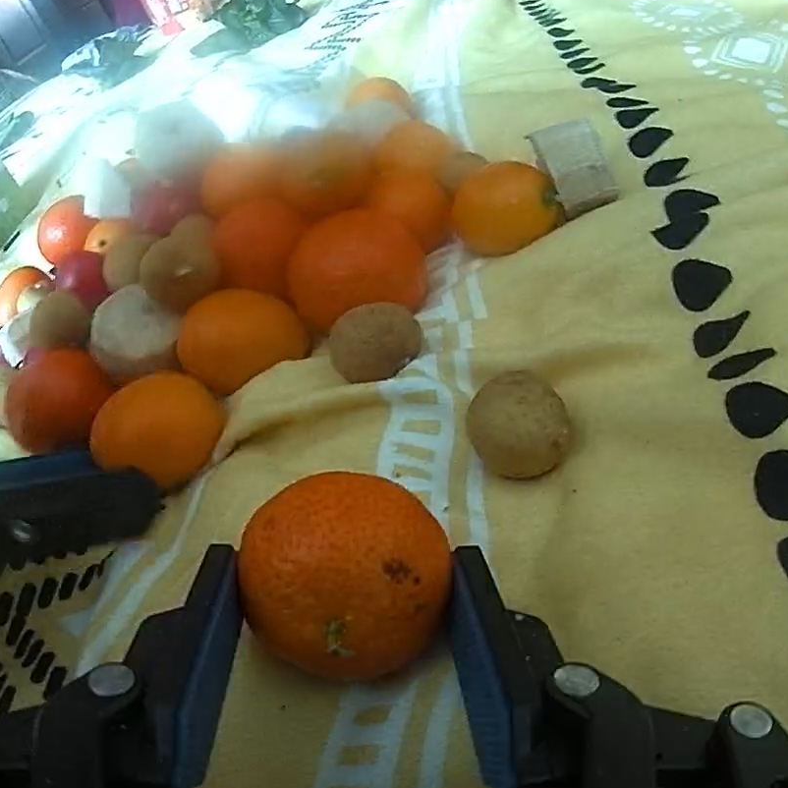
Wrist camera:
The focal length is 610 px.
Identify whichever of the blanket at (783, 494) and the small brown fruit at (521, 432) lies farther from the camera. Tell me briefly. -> I'd go with the small brown fruit.
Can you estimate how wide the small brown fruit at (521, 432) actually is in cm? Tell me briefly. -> Close to 2.3 cm.
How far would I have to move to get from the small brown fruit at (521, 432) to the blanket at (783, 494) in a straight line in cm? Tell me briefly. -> About 6.0 cm, straight-line.
